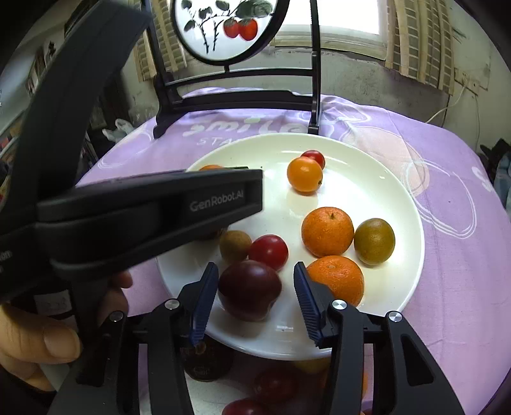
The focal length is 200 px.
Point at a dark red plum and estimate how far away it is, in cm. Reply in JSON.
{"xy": [249, 289], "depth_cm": 10.4}
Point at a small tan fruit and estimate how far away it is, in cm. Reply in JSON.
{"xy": [234, 245], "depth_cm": 15.1}
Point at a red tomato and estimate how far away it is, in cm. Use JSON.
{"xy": [268, 252], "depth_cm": 14.1}
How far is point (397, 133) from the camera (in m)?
0.272
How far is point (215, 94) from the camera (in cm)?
35.6
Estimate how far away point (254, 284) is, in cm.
10.5
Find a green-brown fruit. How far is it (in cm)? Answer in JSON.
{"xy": [375, 241], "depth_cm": 13.1}
